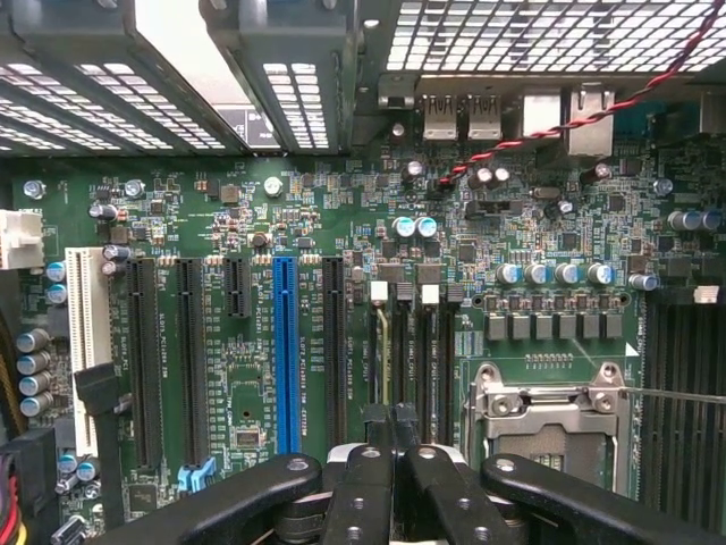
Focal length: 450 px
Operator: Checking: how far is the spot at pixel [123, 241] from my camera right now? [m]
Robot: 0.191 m.
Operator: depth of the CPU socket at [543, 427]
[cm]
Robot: 20.0 cm.
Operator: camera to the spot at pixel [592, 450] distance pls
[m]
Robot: 0.203 m.
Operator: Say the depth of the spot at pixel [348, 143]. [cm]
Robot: 18.0 cm.
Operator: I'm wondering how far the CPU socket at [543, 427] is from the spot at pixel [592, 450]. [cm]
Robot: 2.6 cm.
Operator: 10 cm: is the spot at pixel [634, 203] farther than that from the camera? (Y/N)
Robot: Y.
